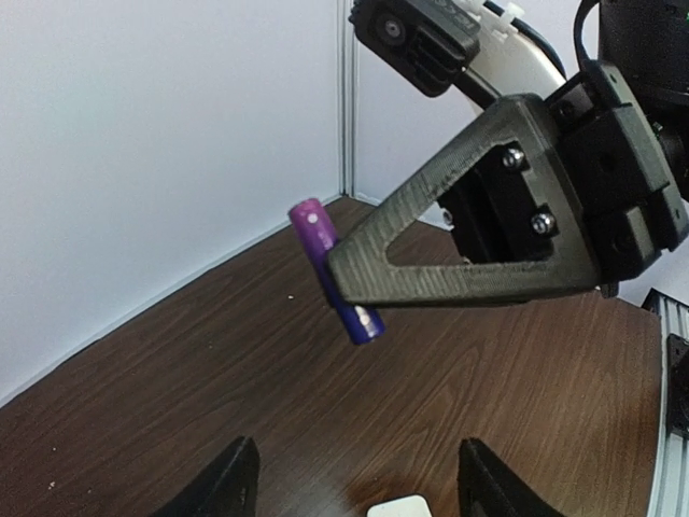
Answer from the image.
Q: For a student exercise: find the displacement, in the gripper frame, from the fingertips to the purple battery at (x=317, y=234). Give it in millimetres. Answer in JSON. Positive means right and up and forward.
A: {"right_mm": -11, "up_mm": 54, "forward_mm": 31}
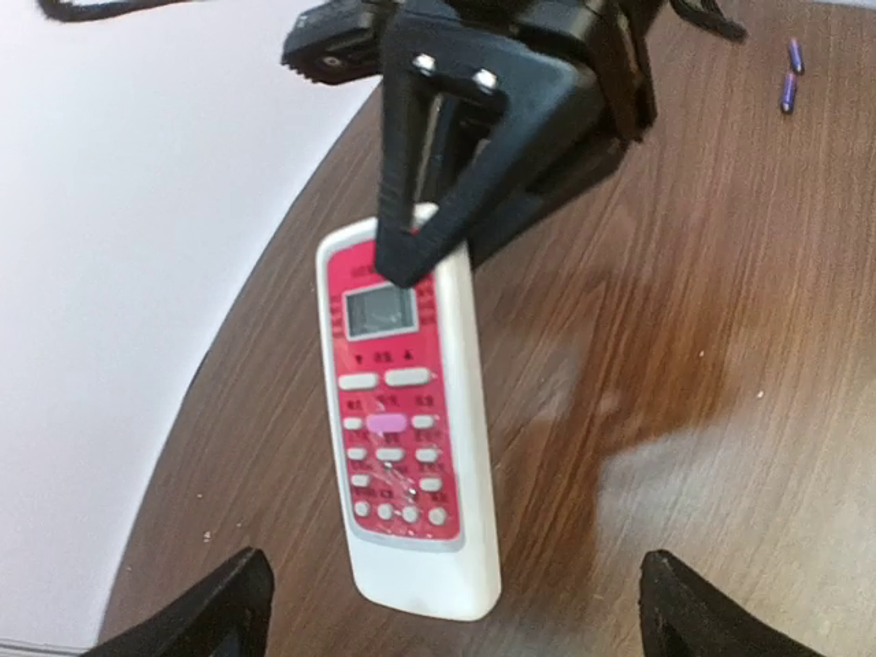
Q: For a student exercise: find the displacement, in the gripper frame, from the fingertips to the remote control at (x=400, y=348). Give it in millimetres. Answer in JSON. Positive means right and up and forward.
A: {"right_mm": -17, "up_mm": 28, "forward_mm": 62}
